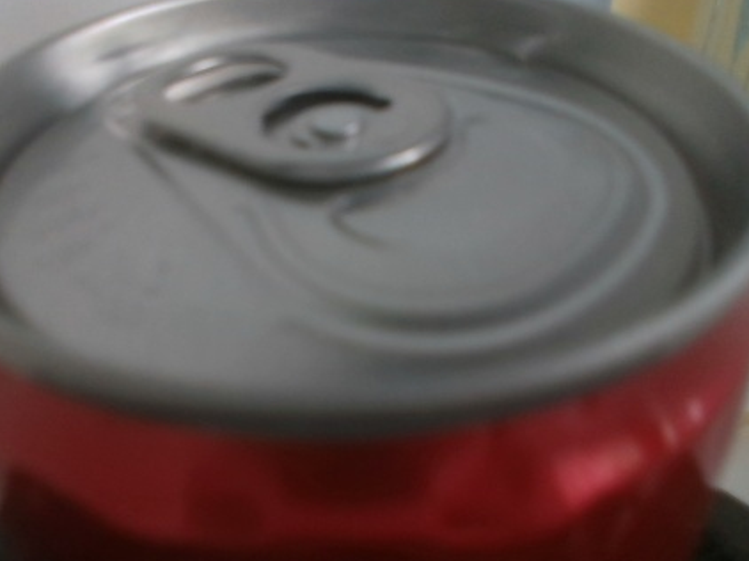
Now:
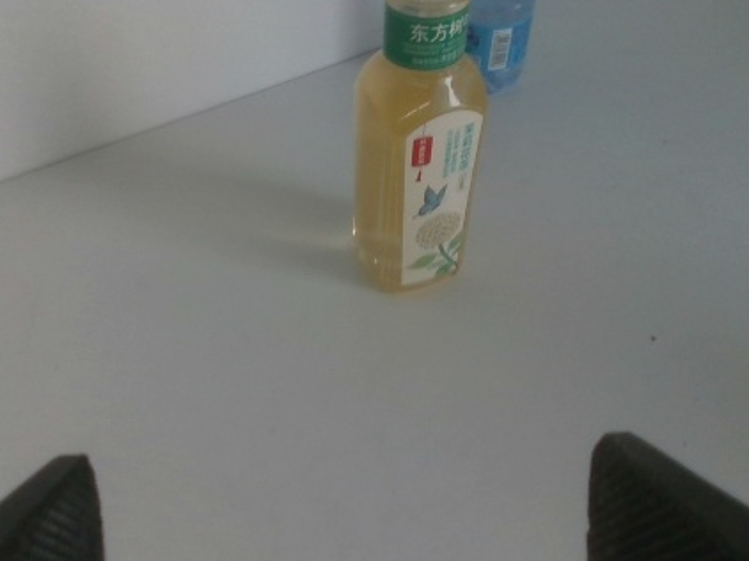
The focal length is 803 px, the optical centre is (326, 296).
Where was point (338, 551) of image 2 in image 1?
out of view
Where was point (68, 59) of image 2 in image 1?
[67, 20]
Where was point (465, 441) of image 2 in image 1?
out of view
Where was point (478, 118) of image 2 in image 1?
out of view
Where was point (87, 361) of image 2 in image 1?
out of view
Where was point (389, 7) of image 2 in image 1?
out of view
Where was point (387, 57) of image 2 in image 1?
out of view
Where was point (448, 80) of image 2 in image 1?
out of view
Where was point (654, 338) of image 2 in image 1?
out of view
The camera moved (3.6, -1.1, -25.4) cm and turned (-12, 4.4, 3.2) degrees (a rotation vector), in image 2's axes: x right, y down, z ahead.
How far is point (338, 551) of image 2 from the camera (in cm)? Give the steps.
Same point in image 1: out of view, so can't triangulate
Estimated depth ≈ 38.5 cm
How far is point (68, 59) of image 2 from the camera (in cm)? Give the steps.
Same point in image 1: (67, 20)
Lens distortion: small
With the camera's turn undone = (67, 20) rotated by (12, -4.4, -3.2) degrees = (-56, -179)
Parallax in y = -179 - 59 = -238 px
Pixels from centre = -179 - 296 = -475 px
Depth = (focal length × move down - pixels from centre × move ahead) / parallax = (803 × (-1.1) - (-475) × (-25.4)) / (-238) = (-883.3 - 12065) / (-238) = -12948.3 / (-238) = 54.4 cm
